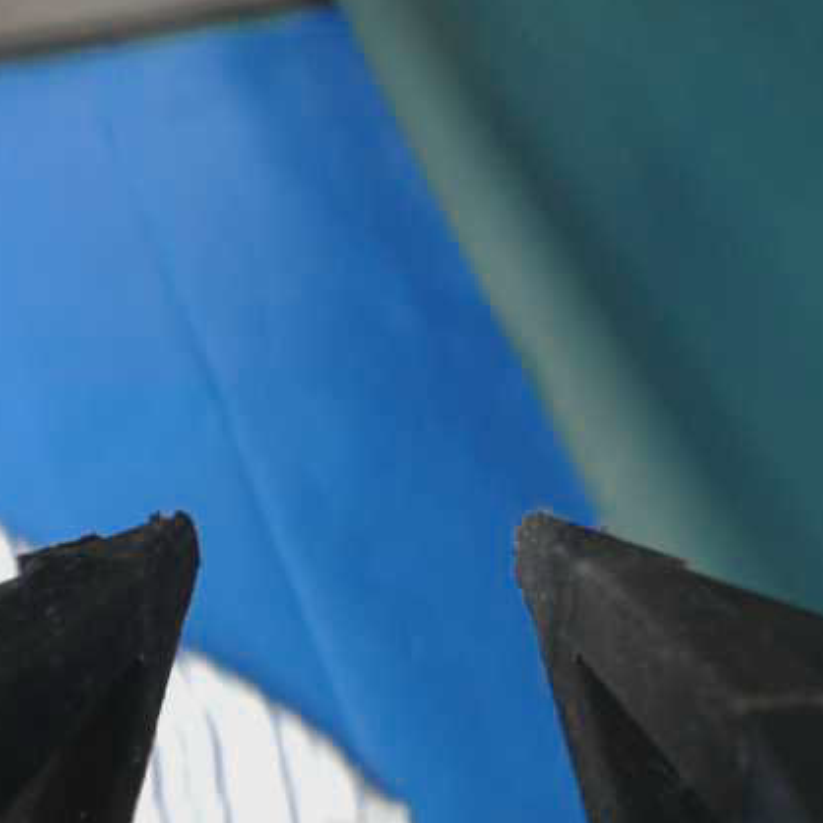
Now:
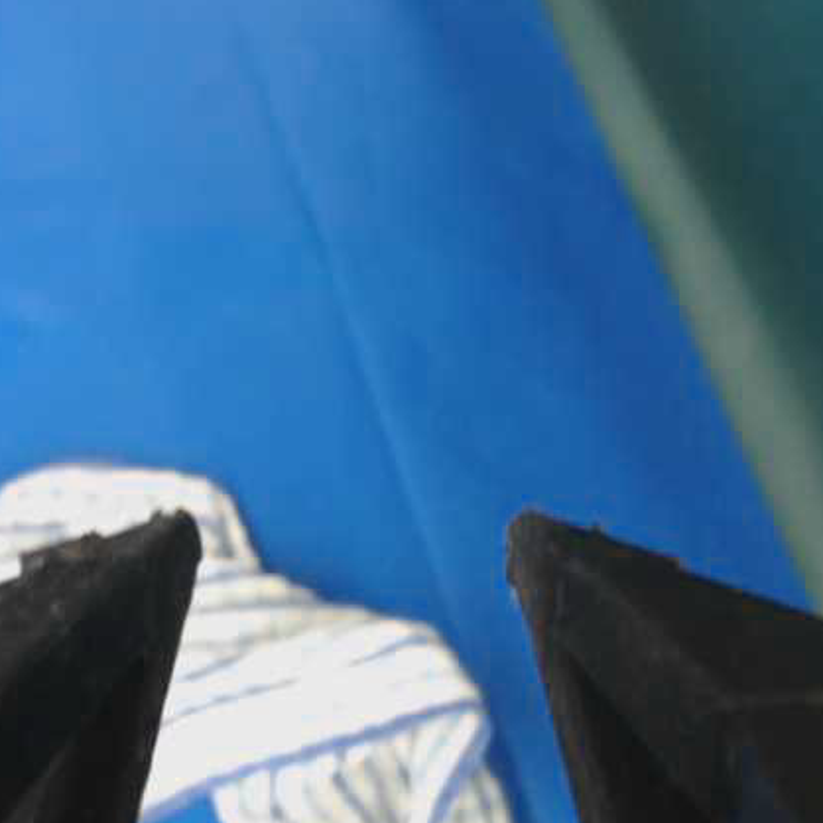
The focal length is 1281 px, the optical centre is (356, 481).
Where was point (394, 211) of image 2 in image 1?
[288, 365]
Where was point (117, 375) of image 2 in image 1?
[29, 533]
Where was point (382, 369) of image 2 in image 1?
[281, 512]
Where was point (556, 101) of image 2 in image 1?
[435, 256]
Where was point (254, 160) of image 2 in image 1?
[155, 326]
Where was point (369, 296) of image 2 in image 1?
[266, 445]
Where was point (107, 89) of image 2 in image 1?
[15, 270]
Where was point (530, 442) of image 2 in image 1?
[423, 572]
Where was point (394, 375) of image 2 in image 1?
[292, 517]
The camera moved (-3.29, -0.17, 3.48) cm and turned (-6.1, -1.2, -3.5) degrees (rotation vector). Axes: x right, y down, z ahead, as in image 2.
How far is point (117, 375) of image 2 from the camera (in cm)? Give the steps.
Same point in image 1: (29, 533)
Lens distortion: small
Without the rotation = (29, 533) rotated by (6.1, 1.2, 3.5) degrees = (58, 377)
Parallax in x = 58 − 117 = -59 px
Pixels from centre = 58 − 356 = -298 px
Depth = (focal length × move right − pixels from centre × move ahead) / parallax = (1281 × (-3.29) − (-298) × 3.48) / (-59) = (-4214.49 − (-1037.04)) / (-59) = -3177.45 / (-59) = 53.9 cm
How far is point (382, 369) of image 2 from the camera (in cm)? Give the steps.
Same point in image 1: (281, 512)
Lens distortion: small
Without the rotation = (281, 512) rotated by (6.1, 1.2, 3.5) degrees = (310, 372)
Parallax in x = 310 − 382 = -72 px
Pixels from centre = 310 − 356 = -46 px
Depth = (focal length × move right − pixels from centre × move ahead) / parallax = (1281 × (-3.29) − (-46) × 3.48) / (-72) = (-4214.49 − (-160.08)) / (-72) = -4054.41 / (-72) = 56.3 cm
